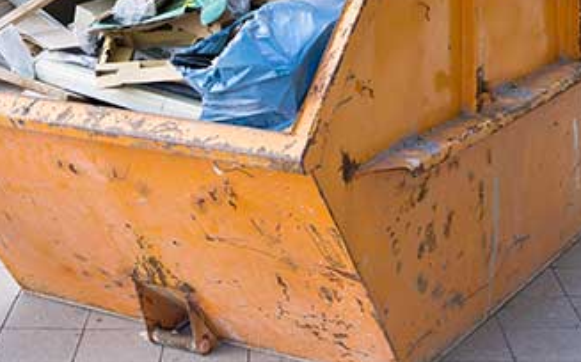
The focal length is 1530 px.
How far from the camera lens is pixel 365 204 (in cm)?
470

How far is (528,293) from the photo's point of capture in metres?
6.14

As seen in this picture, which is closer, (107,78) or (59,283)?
(107,78)

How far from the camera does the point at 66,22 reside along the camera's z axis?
19.7ft

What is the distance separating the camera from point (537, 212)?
613 cm

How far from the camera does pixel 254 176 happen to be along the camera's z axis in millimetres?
4551

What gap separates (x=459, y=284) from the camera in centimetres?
547

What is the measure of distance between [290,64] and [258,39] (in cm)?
13

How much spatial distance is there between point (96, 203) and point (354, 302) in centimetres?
95

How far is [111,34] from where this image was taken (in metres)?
5.26

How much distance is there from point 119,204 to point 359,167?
3.02 feet

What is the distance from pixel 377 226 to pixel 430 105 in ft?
1.59

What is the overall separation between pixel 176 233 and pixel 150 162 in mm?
350

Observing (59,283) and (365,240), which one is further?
(59,283)

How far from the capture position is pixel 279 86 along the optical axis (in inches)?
183

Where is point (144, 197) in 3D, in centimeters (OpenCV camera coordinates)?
(-48, 6, 498)

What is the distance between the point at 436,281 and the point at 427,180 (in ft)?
1.35

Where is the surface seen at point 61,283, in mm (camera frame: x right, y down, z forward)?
(-891, 398, 5913)

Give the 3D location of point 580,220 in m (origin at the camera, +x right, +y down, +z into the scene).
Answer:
(1.26, 0.17, 6.76)

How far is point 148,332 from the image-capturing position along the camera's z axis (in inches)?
220
